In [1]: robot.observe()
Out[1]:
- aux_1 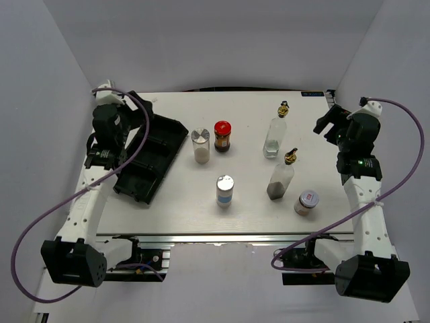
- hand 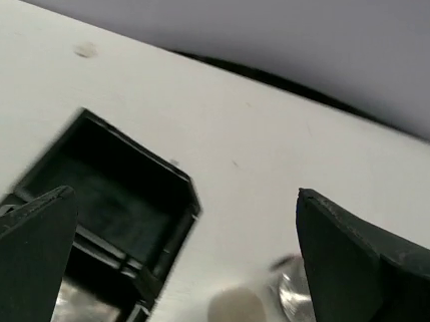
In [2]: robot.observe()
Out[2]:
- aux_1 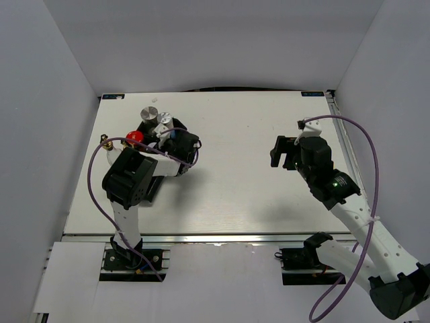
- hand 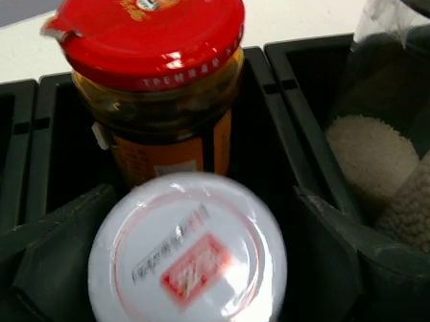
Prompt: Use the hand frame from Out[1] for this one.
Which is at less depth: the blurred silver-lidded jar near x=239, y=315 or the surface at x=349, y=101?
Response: The blurred silver-lidded jar near x=239, y=315 is closer.

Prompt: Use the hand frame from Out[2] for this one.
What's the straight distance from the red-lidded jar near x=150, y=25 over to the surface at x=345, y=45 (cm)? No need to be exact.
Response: That's roughly 12 cm.

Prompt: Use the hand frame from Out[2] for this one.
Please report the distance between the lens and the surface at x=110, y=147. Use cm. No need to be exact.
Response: Its depth is about 16 cm.

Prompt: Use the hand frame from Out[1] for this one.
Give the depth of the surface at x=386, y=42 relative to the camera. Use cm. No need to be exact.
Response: Roughly 63 cm.

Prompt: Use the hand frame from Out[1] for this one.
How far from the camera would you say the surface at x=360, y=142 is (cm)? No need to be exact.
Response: Close to 72 cm.

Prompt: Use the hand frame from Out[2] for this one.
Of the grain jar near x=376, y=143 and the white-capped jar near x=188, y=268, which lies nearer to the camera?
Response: The white-capped jar is nearer.

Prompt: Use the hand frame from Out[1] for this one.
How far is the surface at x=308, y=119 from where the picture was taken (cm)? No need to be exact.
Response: Estimated at 69 cm.

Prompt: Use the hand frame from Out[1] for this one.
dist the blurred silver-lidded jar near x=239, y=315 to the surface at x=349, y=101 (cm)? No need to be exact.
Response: Around 48 cm.

